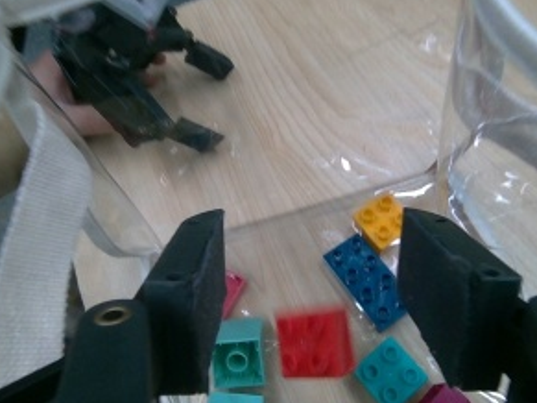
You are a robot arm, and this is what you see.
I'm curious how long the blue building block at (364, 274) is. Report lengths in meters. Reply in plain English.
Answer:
About 0.062m.
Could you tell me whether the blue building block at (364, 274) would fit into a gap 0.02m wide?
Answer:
No
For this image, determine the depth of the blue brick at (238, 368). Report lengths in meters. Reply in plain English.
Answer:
About 0.243m.
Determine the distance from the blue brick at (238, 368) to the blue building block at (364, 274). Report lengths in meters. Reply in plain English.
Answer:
The distance is about 0.102m.
